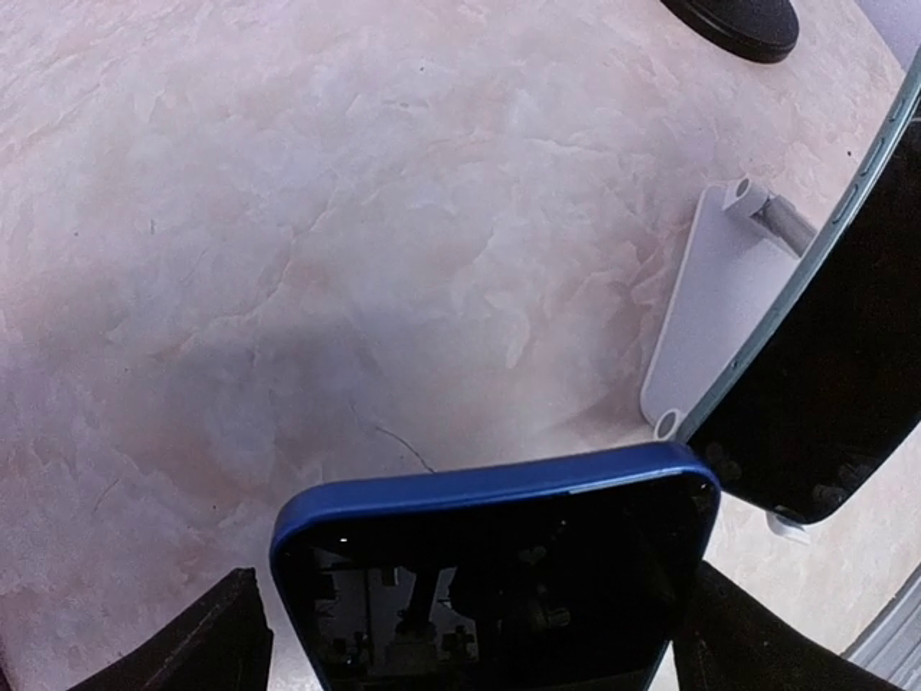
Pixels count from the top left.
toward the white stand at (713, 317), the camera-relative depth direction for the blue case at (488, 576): farther
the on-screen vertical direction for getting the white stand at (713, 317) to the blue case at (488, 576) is down
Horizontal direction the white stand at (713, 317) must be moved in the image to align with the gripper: left.
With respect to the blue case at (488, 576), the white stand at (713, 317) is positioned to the right in the frame.
